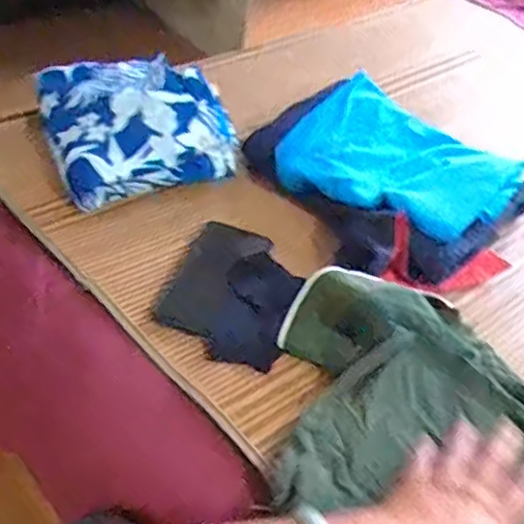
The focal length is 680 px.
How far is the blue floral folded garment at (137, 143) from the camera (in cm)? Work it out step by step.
Opposite edges: (48, 145), (221, 101)
True span ≈ 21.5 cm
Span in the image = sqrt((221 - 48)^2 + (145 - 101)^2) = 179 px
Distance = focal length * true span / span in the image = 680 * 21.5 / 179 = 81.7 cm
